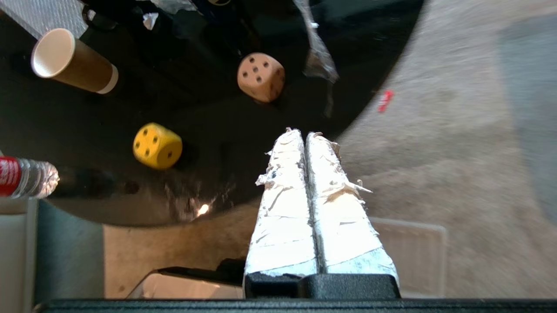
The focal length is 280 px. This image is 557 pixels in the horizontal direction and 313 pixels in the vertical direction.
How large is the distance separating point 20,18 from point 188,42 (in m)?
0.483

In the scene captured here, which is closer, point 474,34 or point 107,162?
point 107,162

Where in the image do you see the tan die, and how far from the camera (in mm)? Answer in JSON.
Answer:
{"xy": [260, 76], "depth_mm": 386}

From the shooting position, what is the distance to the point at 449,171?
2.373 ft

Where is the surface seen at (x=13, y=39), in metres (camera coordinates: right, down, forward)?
(-0.604, -0.276, 0.639)

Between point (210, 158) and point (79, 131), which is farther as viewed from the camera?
point (79, 131)

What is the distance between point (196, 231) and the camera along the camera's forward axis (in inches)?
35.34

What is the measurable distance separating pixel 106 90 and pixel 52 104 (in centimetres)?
14.9

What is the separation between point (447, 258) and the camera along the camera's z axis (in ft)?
2.241

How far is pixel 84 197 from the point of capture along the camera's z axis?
1.603ft

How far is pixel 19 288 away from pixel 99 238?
0.230 metres

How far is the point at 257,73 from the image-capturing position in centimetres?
38.8

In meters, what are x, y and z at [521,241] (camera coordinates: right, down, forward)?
(0.566, 0.191, 0.653)

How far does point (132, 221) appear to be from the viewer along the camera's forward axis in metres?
0.450

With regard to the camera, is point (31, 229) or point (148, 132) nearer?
point (148, 132)

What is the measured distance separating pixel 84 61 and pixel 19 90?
0.948ft

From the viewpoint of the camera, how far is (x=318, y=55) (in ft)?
1.329

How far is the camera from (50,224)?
1.075 metres
